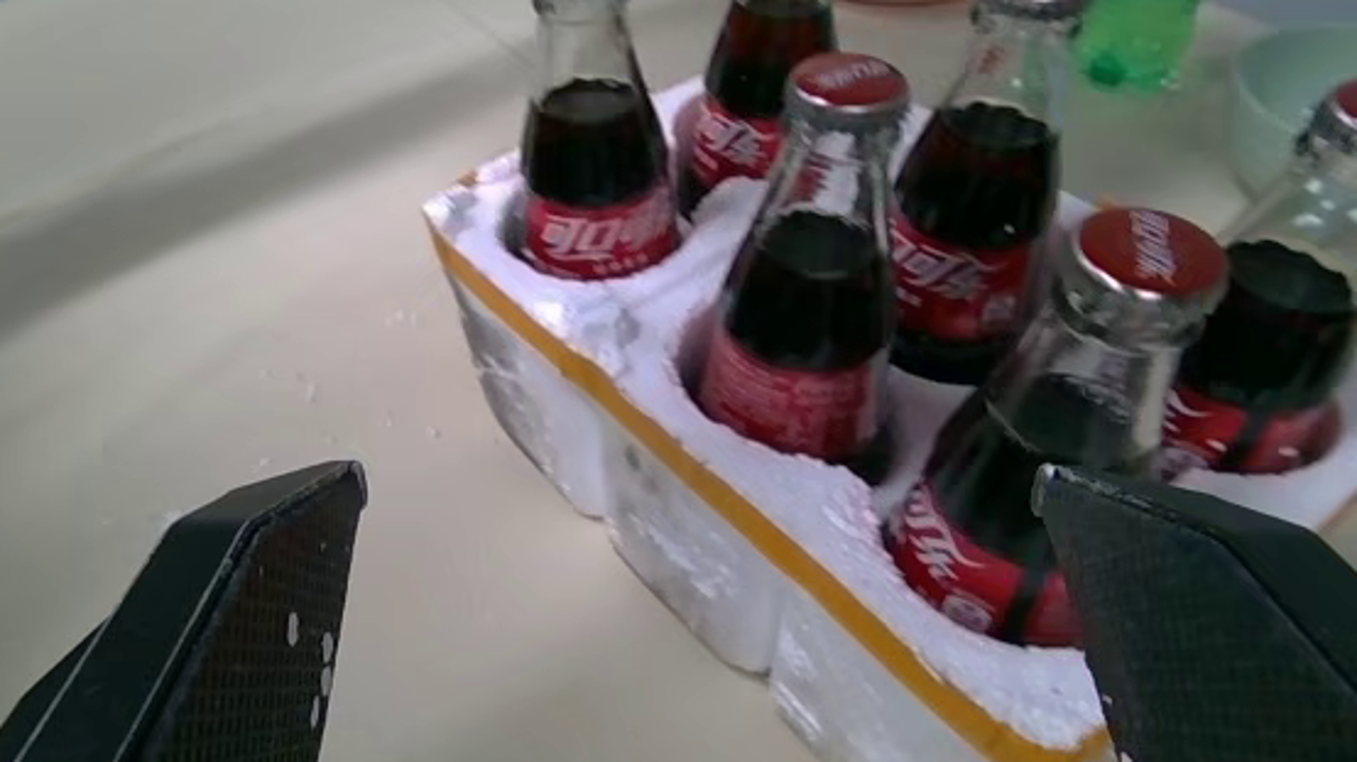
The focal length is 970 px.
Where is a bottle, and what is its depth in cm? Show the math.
Pixel: (983, 167)
Endpoints: (913, 151), (1059, 181)
Size in pixels = √((1059 − 913)² + (181 − 151)²) = 149 px
Actual size ≈ 4.2 cm
Distance from the camera = focal length × actual size ÷ size in pixels = 970 × 4.2 ÷ 149 = 27.3 cm
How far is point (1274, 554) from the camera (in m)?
0.071
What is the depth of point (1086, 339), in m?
0.188
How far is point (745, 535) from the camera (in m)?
0.253
